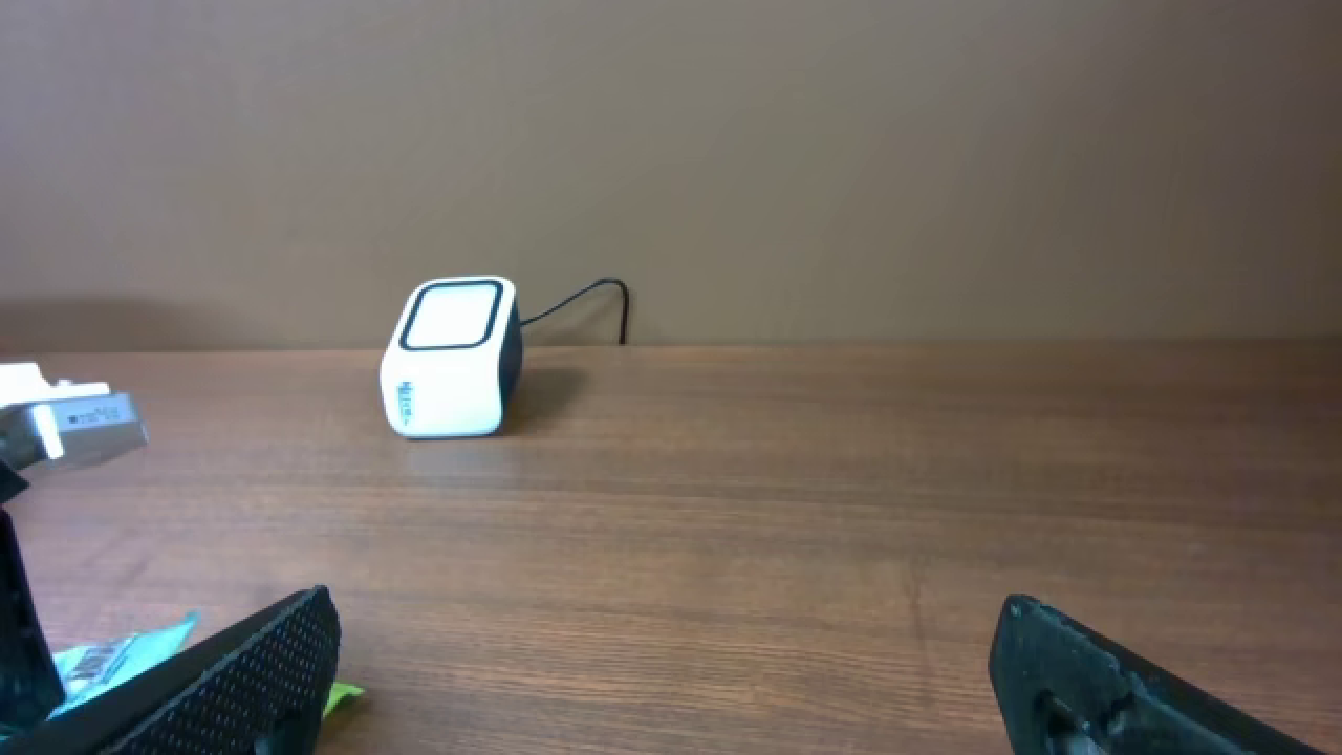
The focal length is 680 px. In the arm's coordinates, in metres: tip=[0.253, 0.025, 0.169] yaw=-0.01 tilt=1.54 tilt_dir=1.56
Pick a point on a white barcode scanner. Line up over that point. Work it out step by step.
White barcode scanner: pixel (453, 349)
Going straight down, the gripper lands: below the image
Gap right in the image: about -0.163 m
Gap up in the image: about 0.382 m
Image right, in the arm's axes = (cos(yaw), sin(yaw)) = (cos(-0.01), sin(-0.01)) = (1.000, -0.010)
Image up, in the arm's axes = (-sin(yaw), cos(yaw)) = (0.010, 1.000)
Move = gap right * image right + gap up * image up = -0.163 * (1.000, -0.010) + 0.382 * (0.010, 1.000) = (-0.159, 0.384) m
Target = tip + move = (0.253, 0.025) + (-0.159, 0.384) = (0.094, 0.409) m
Distance to move = sqrt((-0.159)^2 + 0.384^2) = 0.416 m
Lined up before the move (within 0.02 m)? 0.416 >= 0.02, so no
